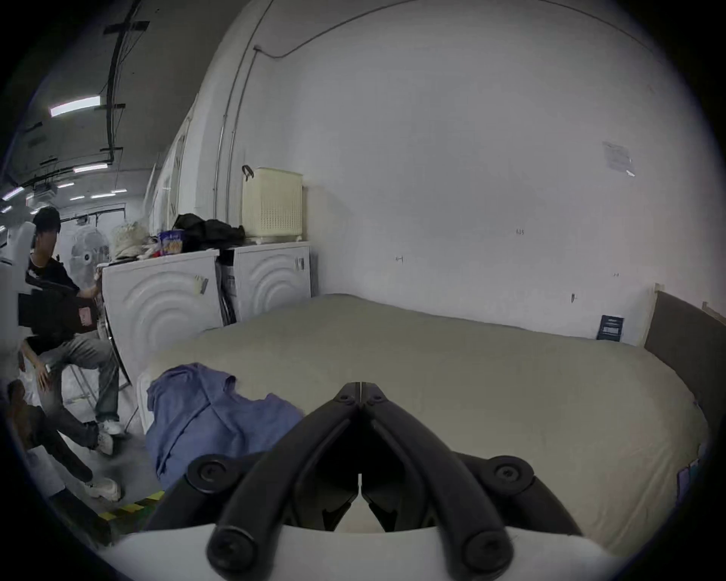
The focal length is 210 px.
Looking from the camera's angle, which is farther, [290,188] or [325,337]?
[290,188]

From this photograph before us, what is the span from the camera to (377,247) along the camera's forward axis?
128.8cm

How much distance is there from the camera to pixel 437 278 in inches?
44.06

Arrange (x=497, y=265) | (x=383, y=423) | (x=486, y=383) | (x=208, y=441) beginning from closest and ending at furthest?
(x=383, y=423), (x=208, y=441), (x=486, y=383), (x=497, y=265)

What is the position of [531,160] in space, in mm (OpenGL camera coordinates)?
(834, 644, -719)

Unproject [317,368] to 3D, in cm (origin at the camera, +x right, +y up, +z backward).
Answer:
(-13.0, -22.5, -58.9)

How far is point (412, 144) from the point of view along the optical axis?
1.031m

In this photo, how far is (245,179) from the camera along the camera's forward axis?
3.913 ft

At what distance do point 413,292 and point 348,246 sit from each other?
523mm

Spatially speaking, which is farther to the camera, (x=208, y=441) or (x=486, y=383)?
(x=486, y=383)

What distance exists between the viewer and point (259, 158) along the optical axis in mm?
1667

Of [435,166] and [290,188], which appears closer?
[435,166]

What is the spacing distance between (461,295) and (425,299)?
0.672ft

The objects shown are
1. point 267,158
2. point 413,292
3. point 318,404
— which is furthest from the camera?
point 267,158

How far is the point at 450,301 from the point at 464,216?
0.454 m

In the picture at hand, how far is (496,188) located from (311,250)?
4.229 feet

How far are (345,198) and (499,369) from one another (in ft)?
4.198

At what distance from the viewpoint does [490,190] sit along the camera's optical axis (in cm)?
87.7

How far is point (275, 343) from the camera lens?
720 millimetres

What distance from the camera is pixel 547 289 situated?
0.803 m

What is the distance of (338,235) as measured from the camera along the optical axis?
1422mm

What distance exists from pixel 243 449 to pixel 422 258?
3.682 feet

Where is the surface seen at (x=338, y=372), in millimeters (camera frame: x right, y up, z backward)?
(-68, -229, -578)
